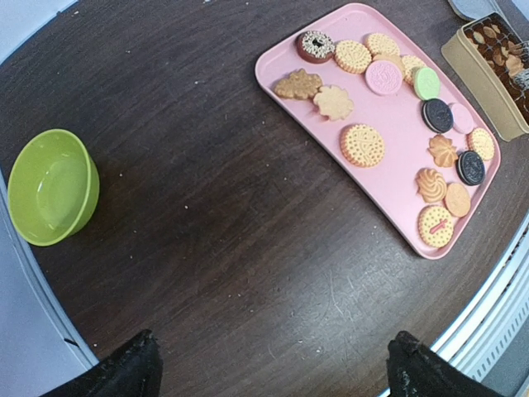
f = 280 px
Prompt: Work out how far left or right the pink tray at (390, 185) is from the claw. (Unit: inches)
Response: 5.0 to the right

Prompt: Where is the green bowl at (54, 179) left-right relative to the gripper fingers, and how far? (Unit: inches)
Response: 9.5 to the left

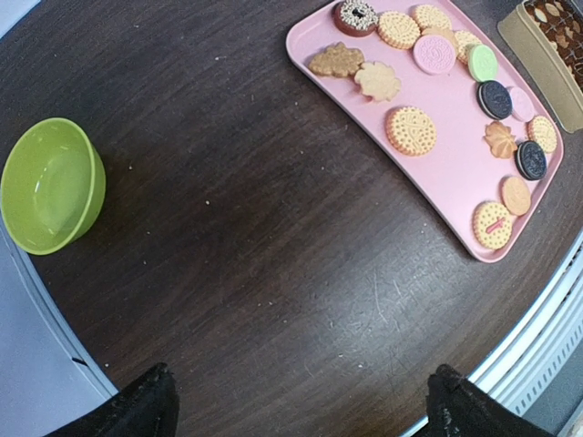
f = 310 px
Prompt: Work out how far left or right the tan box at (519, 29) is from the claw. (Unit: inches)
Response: 10.5 to the right

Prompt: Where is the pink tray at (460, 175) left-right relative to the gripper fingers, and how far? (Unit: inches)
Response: 6.1 to the right

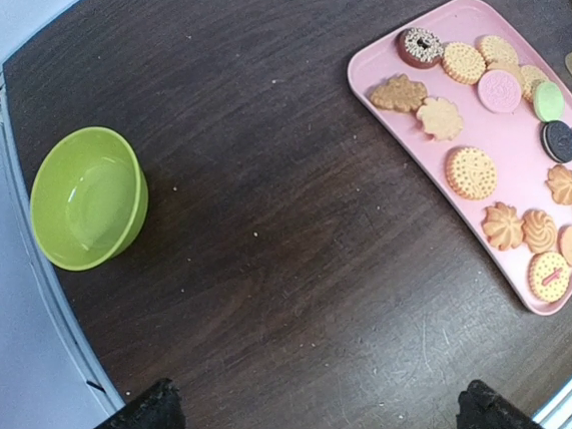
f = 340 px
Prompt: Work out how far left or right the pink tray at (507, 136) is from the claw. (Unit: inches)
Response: 7.2 to the right

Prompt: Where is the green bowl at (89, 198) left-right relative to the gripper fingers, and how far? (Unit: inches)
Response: 8.1 to the left

